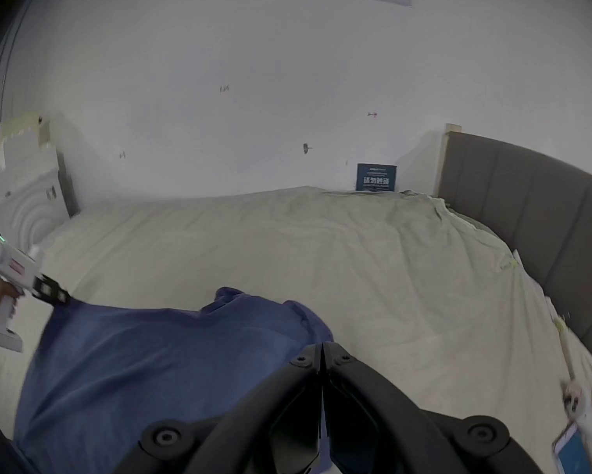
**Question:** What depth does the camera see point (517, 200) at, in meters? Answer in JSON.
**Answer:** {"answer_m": 0.363}

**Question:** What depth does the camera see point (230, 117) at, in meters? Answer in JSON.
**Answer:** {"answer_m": 0.844}

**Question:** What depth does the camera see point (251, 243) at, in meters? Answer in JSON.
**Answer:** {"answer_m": 0.545}

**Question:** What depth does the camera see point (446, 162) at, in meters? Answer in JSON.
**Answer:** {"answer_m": 0.734}

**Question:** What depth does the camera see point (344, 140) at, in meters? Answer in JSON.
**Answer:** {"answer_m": 0.864}

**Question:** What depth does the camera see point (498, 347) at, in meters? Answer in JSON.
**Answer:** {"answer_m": 0.215}

